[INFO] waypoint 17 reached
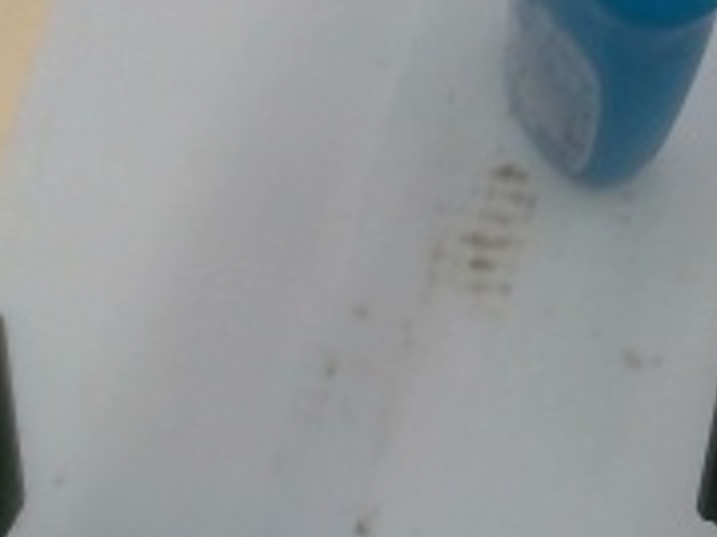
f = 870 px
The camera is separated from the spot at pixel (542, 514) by 0.393 meters.
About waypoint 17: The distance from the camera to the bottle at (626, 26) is 0.274 meters.
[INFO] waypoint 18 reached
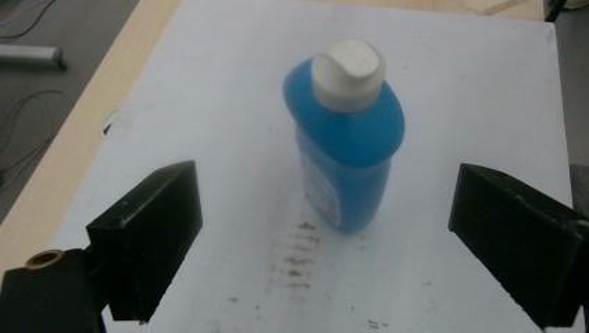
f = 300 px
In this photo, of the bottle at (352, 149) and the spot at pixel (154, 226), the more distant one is the bottle at (352, 149).
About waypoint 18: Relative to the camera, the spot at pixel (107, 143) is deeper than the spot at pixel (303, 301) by 0.092 meters.
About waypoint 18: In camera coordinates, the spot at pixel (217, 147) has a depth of 0.344 meters.
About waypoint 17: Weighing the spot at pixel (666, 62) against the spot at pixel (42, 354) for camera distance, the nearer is the spot at pixel (666, 62).
